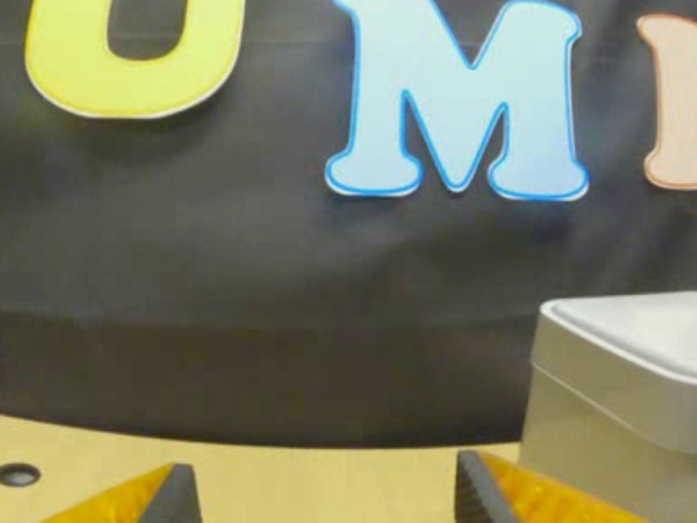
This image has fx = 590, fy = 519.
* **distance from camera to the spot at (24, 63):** 61.2 centimeters
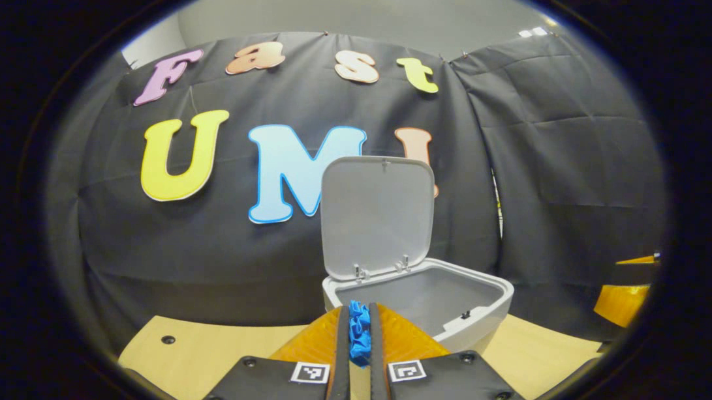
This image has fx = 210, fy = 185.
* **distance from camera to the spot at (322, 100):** 65.4 centimeters
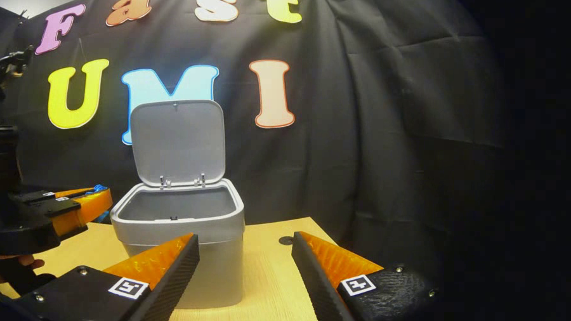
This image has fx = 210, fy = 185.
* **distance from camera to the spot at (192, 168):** 40.0 centimeters
